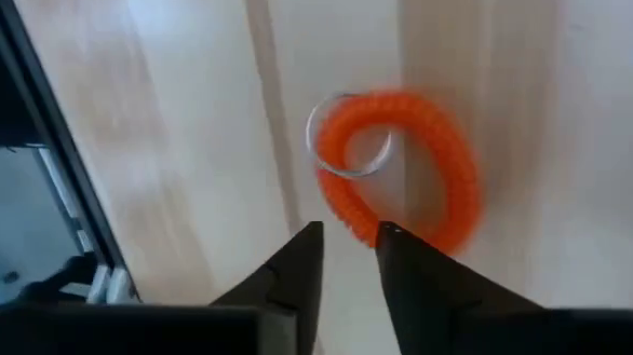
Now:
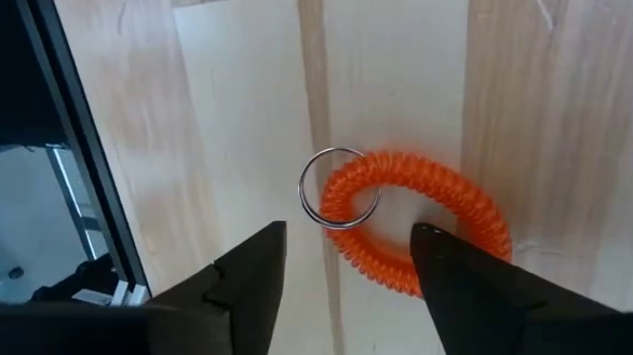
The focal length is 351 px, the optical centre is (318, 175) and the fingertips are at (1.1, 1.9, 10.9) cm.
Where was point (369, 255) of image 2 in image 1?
[360, 212]
